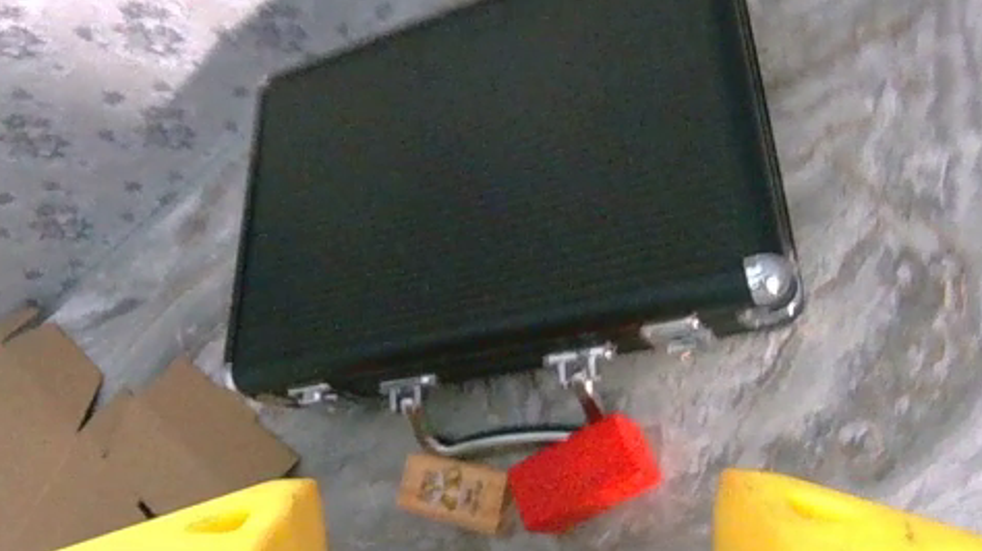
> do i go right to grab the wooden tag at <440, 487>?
no
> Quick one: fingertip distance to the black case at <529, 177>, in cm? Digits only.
29.5
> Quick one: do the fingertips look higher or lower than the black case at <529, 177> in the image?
lower
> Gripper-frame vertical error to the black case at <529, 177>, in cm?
7.9 down
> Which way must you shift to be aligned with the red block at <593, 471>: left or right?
right
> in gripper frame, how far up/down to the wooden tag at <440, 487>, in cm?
22.4 down
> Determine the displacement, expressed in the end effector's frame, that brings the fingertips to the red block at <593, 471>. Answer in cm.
3.6 right / 18.1 down / 19.9 forward
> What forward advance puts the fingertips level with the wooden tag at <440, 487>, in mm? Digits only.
234
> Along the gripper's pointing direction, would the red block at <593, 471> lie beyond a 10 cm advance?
yes
